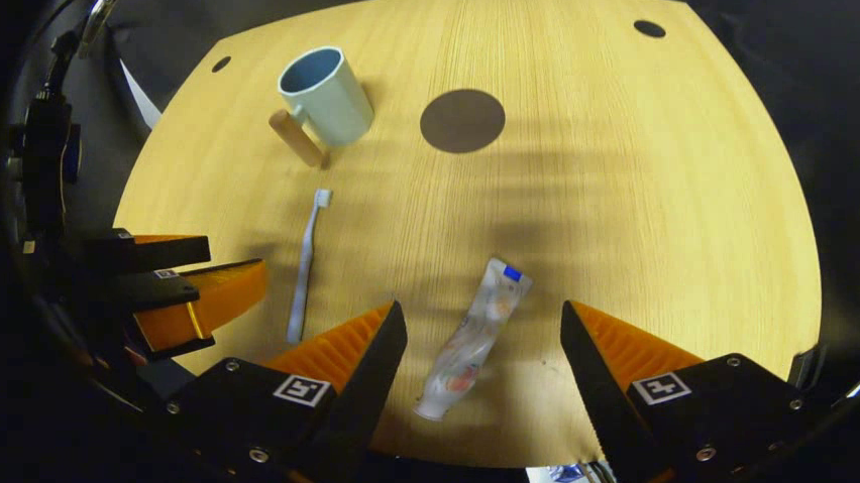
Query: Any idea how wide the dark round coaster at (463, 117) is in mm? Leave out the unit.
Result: 78
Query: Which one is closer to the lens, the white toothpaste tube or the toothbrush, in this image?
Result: white toothpaste tube
